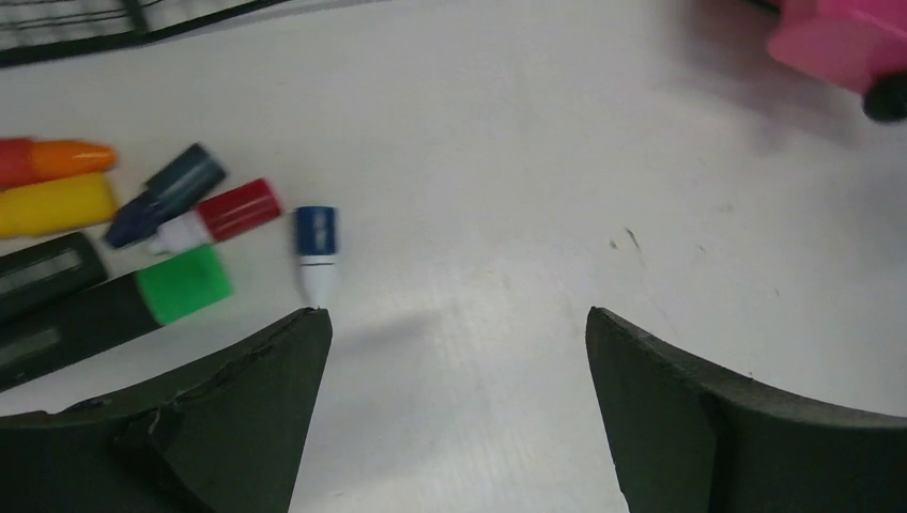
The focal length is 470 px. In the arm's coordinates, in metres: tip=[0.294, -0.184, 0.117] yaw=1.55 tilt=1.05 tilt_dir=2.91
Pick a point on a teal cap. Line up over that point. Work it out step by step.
Teal cap: pixel (184, 283)
Spot straight below the gripper: (389, 321)
Error right in the image ≈ -0.095 m
Error up in the image ≈ 0.016 m
Image right, in the arm's axes = (cos(yaw), sin(yaw)) = (cos(1.55), sin(1.55)) = (0.021, 1.000)
Image up, in the arm's axes = (-sin(yaw), cos(yaw)) = (-1.000, 0.021)
Move = error right × image right + error up × image up = -0.095 × (0.021, 1.000) + 0.016 × (-1.000, 0.021) = (-0.018, -0.095) m
Target = tip + move = (0.294, -0.184) + (-0.018, -0.095) = (0.276, -0.279) m
Length of the move = √((-0.018)² + (-0.095)²) = 0.097 m
Lined up already (within 0.02 m)? 0.097 ≥ 0.02, so no
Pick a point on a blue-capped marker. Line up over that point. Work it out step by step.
Blue-capped marker: pixel (316, 218)
Spot straight below the gripper: (389, 321)
Error right in the image ≈ -0.041 m
Error up in the image ≈ 0.049 m
Image right, in the arm's axes = (cos(yaw), sin(yaw)) = (cos(1.55), sin(1.55)) = (0.021, 1.000)
Image up, in the arm's axes = (-sin(yaw), cos(yaw)) = (-1.000, 0.021)
Move = error right × image right + error up × image up = -0.041 × (0.021, 1.000) + 0.049 × (-1.000, 0.021) = (-0.050, -0.040) m
Target = tip + move = (0.294, -0.184) + (-0.050, -0.040) = (0.244, -0.224) m
Length of the move = √((-0.050)² + (-0.040)²) = 0.064 m
Lined up already (within 0.02 m)? 0.064 ≥ 0.02, so no
